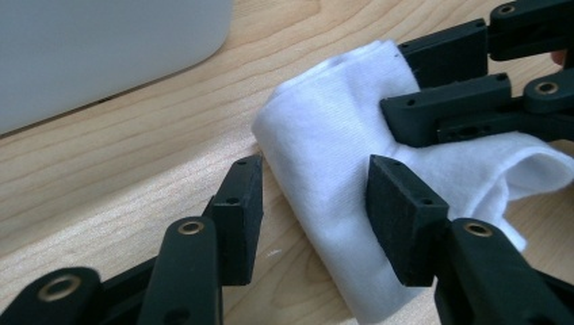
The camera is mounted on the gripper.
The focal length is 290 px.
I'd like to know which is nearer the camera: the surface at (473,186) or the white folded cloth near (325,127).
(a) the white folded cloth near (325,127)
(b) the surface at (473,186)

(b) the surface at (473,186)

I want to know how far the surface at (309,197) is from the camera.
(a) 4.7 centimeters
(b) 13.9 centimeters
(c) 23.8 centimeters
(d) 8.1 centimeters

(b) 13.9 centimeters

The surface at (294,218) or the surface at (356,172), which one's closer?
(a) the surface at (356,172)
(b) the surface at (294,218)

(a) the surface at (356,172)

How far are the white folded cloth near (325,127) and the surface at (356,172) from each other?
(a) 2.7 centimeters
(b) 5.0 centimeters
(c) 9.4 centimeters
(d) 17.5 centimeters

(a) 2.7 centimeters

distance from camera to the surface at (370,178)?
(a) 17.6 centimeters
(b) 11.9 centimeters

(b) 11.9 centimeters

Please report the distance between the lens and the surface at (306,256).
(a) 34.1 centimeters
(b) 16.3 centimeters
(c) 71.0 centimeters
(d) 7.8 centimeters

(b) 16.3 centimeters

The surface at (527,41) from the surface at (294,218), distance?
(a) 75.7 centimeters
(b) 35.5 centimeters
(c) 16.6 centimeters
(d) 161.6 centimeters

(c) 16.6 centimeters

